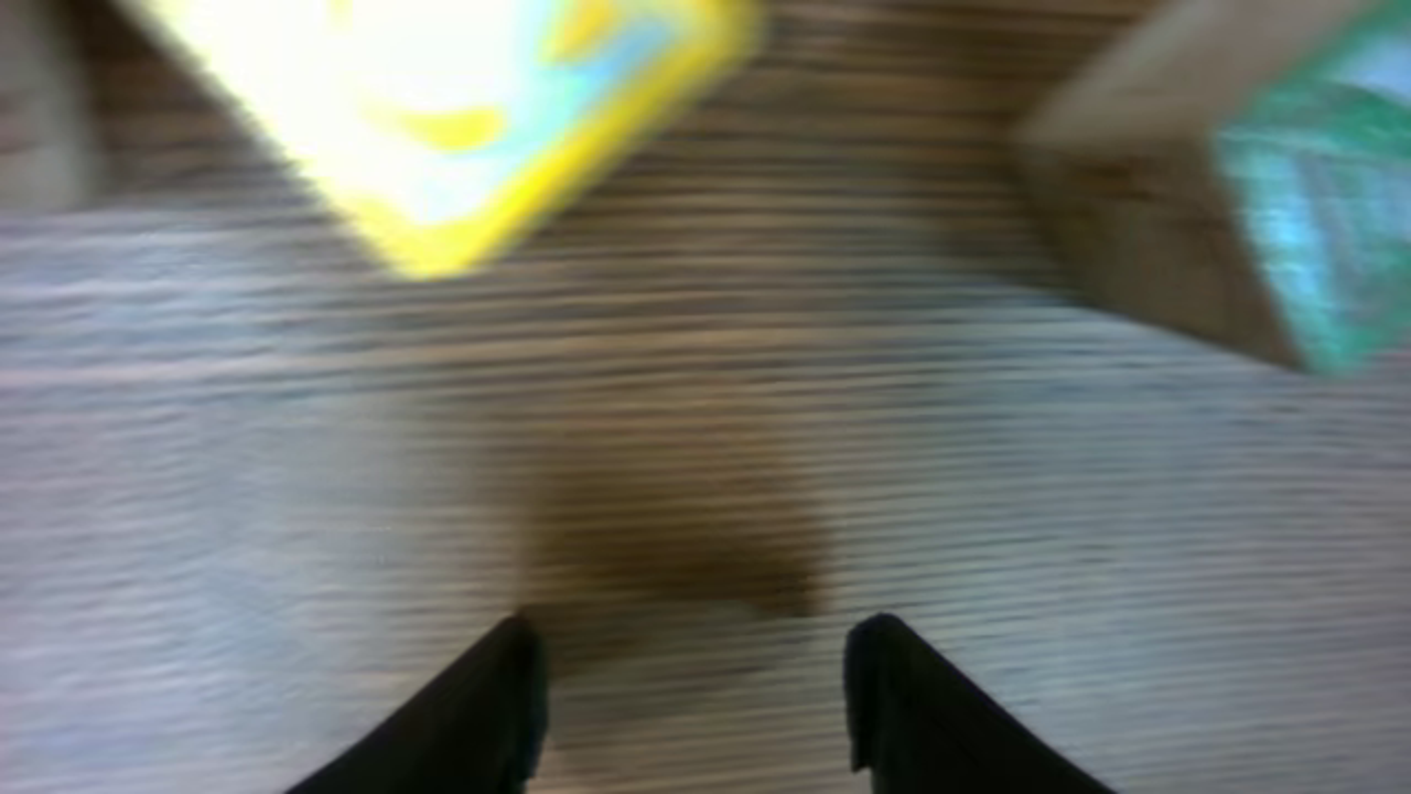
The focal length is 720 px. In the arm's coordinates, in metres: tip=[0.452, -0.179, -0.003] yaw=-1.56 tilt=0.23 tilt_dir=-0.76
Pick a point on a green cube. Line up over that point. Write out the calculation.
Green cube: pixel (1301, 199)
Where the gripper would land: (694, 626)
Error right in the image ≈ 0.049 m
Error up in the image ≈ 0.059 m
Image right, in the arm's axes = (cos(yaw), sin(yaw)) = (cos(-1.56), sin(-1.56)) = (0.011, -1.000)
Image up, in the arm's axes = (-sin(yaw), cos(yaw)) = (1.000, 0.011)
Move = error right * image right + error up * image up = 0.049 * (0.011, -1.000) + 0.059 * (1.000, 0.011) = (0.060, -0.048) m
New position = tip + move = (0.452, -0.179) + (0.060, -0.048) = (0.512, -0.227) m
Distance to move = sqrt(0.060^2 + (-0.048)^2) = 0.077 m
Already lined up (within 0.02 m)? 0.077 >= 0.02, so no
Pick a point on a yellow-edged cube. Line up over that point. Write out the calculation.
Yellow-edged cube: pixel (442, 111)
Where the gripper would land: (694, 626)
Error right in the image ≈ -0.023 m
Error up in the image ≈ 0.064 m
Image right, in the arm's axes = (cos(yaw), sin(yaw)) = (cos(-1.56), sin(-1.56)) = (0.011, -1.000)
Image up, in the arm's axes = (-sin(yaw), cos(yaw)) = (1.000, 0.011)
Move = error right * image right + error up * image up = -0.023 * (0.011, -1.000) + 0.064 * (1.000, 0.011) = (0.064, 0.024) m
New position = tip + move = (0.452, -0.179) + (0.064, 0.024) = (0.516, -0.155) m
Distance to move = sqrt(0.064^2 + 0.024^2) = 0.068 m
Already lined up (within 0.02 m)? 0.068 >= 0.02, so no
